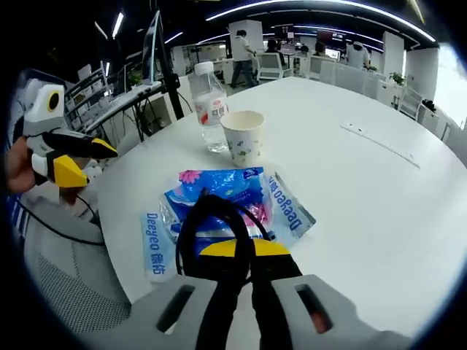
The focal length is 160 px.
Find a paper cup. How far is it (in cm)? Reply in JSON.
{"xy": [244, 153], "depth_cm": 24.3}
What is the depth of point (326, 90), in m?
0.623
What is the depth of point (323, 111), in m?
0.425
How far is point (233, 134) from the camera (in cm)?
21.8
